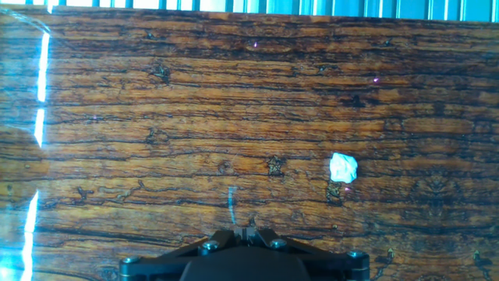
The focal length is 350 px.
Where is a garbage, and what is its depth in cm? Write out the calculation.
Location: (342, 168)
Endpoints: (329, 166), (357, 169)
Size in the image = sqrt((357 - 329)^2 + (169 - 166)^2) = 28 px
Real size ≈ 3.4 cm
Distance from the camera = focal length * real size / size in the image = 350 * 3.4 / 28 = 42.5 cm
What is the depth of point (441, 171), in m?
0.428
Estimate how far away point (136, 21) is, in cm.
42.5
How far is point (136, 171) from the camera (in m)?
0.425
